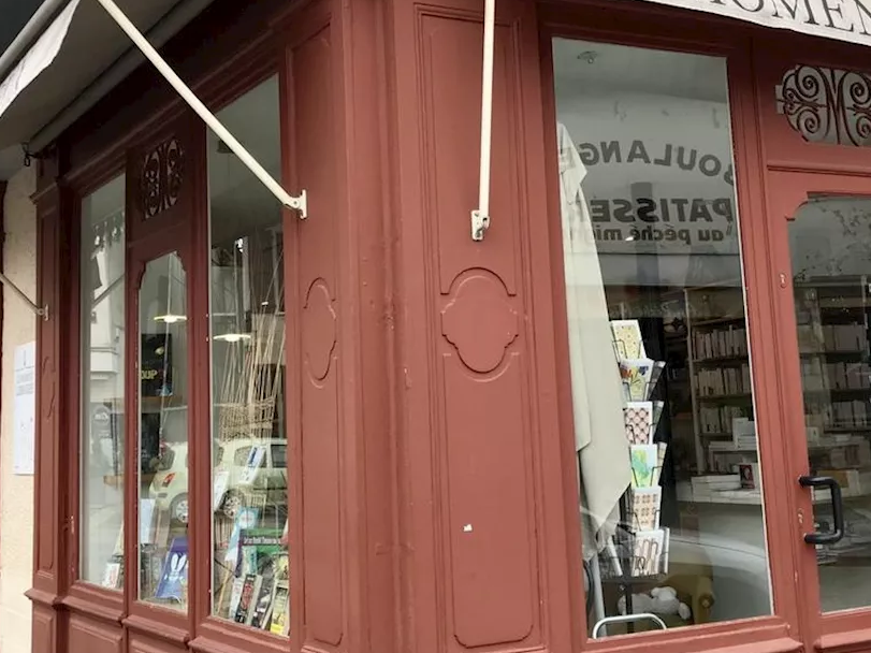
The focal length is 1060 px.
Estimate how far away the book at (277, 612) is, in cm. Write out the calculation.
Endpoints: (287, 580), (276, 635)
Actual size: about 23.3 cm
Size in the image = sqrt((287 - 276)^2 + (635 - 580)^2) = 56 px
Depth = focal length * actual size / size in the image = 1060 * 23.3 / 56 = 441.0 cm
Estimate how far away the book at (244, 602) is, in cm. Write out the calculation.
Endpoints: (252, 575), (239, 623)
Actual size: about 22.0 cm
Size in the image = sqrt((252 - 239)^2 + (623 - 575)^2) = 50 px
Depth = focal length * actual size / size in the image = 1060 * 22.0 / 50 = 466.4 cm
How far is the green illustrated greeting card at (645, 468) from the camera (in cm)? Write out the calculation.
Endpoints: (645, 444), (645, 487)
Actual size: about 17.7 cm
Size in the image = 487 - 444 = 43 px
Depth = focal length * actual size / size in the image = 1060 * 17.7 / 43 = 436.3 cm
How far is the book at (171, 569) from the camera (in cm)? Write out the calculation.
Endpoints: (184, 534), (168, 603)
Actual size: about 35.1 cm
Size in the image = sqrt((184 - 168)^2 + (603 - 534)^2) = 71 px
Depth = focal length * actual size / size in the image = 1060 * 35.1 / 71 = 524.0 cm
